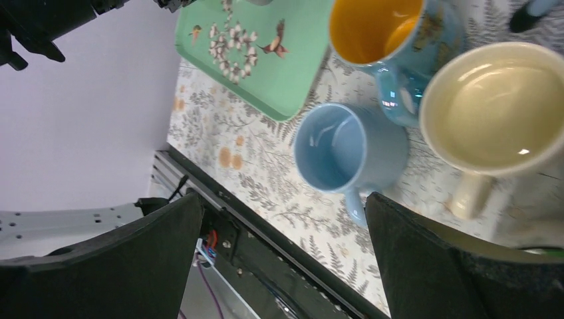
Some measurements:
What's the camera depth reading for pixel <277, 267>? 456mm
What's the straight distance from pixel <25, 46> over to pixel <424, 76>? 332mm
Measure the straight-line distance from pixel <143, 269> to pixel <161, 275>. 14mm
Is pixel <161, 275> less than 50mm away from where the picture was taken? no
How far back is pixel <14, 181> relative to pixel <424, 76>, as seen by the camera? 337mm
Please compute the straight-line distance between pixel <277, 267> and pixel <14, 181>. 589mm
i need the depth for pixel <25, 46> 221mm
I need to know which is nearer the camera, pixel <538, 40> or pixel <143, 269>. pixel <143, 269>
